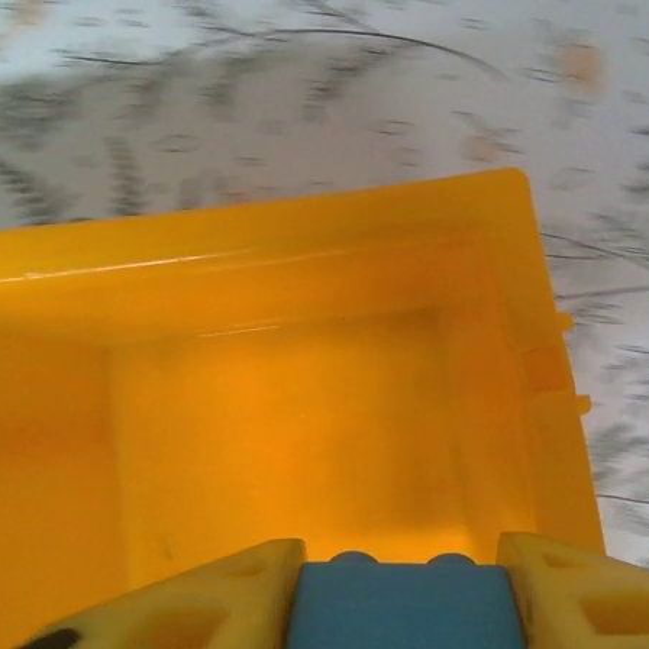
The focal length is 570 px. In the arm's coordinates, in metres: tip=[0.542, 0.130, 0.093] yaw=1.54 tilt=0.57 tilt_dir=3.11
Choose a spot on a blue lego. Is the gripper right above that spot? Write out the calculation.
Blue lego: pixel (406, 627)
Spot straight below the gripper: (402, 562)
Error right in the image ≈ 0.000 m
Error up in the image ≈ -0.003 m
Image right, in the arm's axes = (cos(yaw), sin(yaw)) = (cos(1.54), sin(1.54)) = (0.031, 1.000)
Image up, in the arm's axes = (-sin(yaw), cos(yaw)) = (-1.000, 0.031)
Move = error right · image right + error up · image up = 0.000 · (0.031, 1.000) + (-0.003) · (-1.000, 0.031) = (0.003, 0.000) m
Goal = tip + move = (0.542, 0.130) + (0.003, 0.000) = (0.545, 0.130) m
Distance to move = √(0.003² + 0.000²) = 0.003 m
Lined up (within 0.02 m)? 0.003 < 0.02, so yes
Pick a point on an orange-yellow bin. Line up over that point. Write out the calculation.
Orange-yellow bin: pixel (291, 407)
Spot straight below the gripper: (402, 562)
Error right in the image ≈ -0.031 m
Error up in the image ≈ 0.028 m
Image right, in the arm's axes = (cos(yaw), sin(yaw)) = (cos(1.54), sin(1.54)) = (0.031, 1.000)
Image up, in the arm's axes = (-sin(yaw), cos(yaw)) = (-1.000, 0.031)
Move = error right · image right + error up · image up = -0.031 · (0.031, 1.000) + 0.028 · (-1.000, 0.031) = (-0.029, -0.030) m
Goal = tip + move = (0.542, 0.130) + (-0.029, -0.030) = (0.513, 0.100) m
Distance to move = √((-0.029)² + (-0.030)²) = 0.042 m
Lined up before moving (within 0.02 m)? 0.042 ≥ 0.02, so no
